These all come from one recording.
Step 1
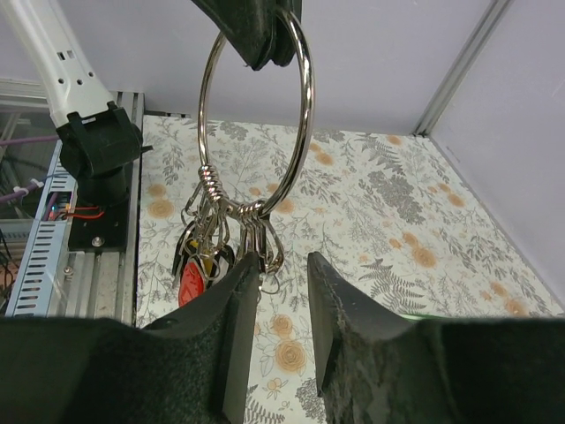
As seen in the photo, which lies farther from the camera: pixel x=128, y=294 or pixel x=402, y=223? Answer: Pixel x=402, y=223
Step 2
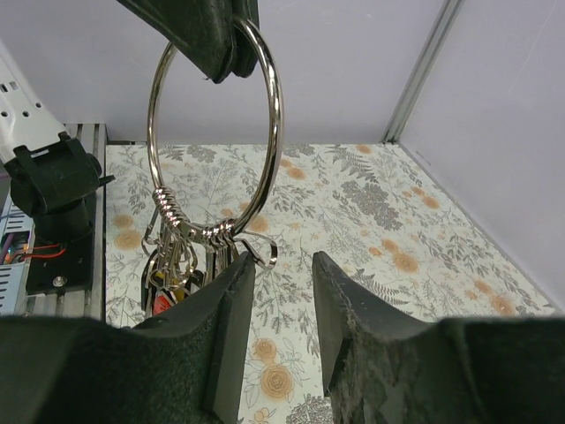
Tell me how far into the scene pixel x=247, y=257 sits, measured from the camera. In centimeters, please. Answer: 13.6 centimeters
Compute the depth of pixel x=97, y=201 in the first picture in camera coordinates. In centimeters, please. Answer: 48.6 centimeters
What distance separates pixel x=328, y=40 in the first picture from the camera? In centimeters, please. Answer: 72.9 centimeters
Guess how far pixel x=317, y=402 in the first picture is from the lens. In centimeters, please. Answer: 40.1 centimeters
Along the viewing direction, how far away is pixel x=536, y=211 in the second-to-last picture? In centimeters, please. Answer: 68.6 centimeters
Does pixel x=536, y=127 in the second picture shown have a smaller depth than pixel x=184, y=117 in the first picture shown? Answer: Yes
